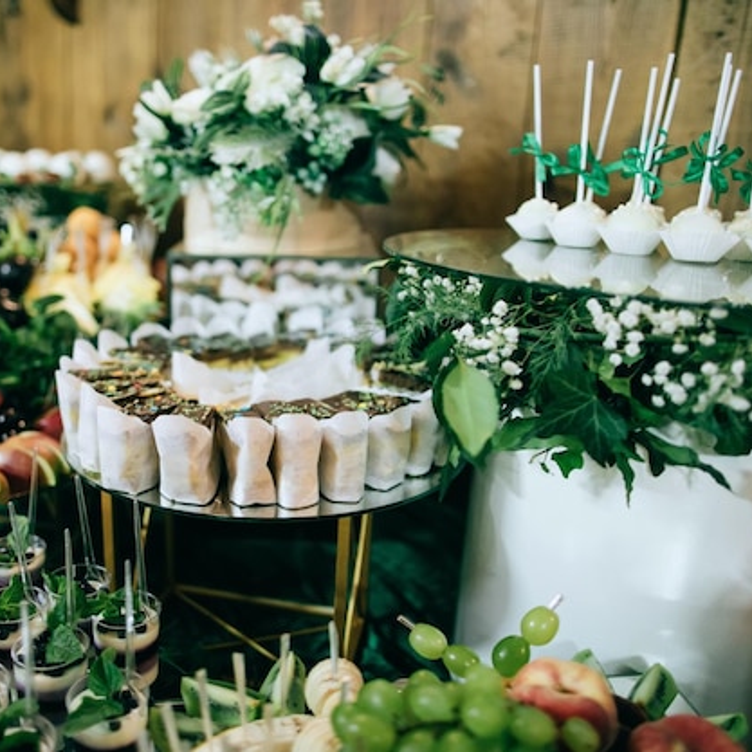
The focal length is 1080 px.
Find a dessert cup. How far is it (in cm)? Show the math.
Pixel: (136, 641)
Edges: (123, 608), (148, 684)
Span in the image = sqrt((148 - 123)^2 + (684 - 608)^2) = 80 px
Actual span ≈ 6.1 cm
Depth = focal length * actual span / span in the image = 1080 * 6.1 / 80 = 82.3 cm
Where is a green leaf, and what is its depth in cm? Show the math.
Pixel: (467, 408)
Edges: (458, 361), (476, 457)
Span in the image = sqrt((476 - 458)^2 + (457 - 361)^2) = 98 px
Actual span ≈ 7.2 cm
Depth = focal length * actual span / span in the image = 1080 * 7.2 / 98 = 79.3 cm
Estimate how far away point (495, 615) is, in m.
0.98
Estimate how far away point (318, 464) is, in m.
0.89
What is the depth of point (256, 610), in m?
1.19
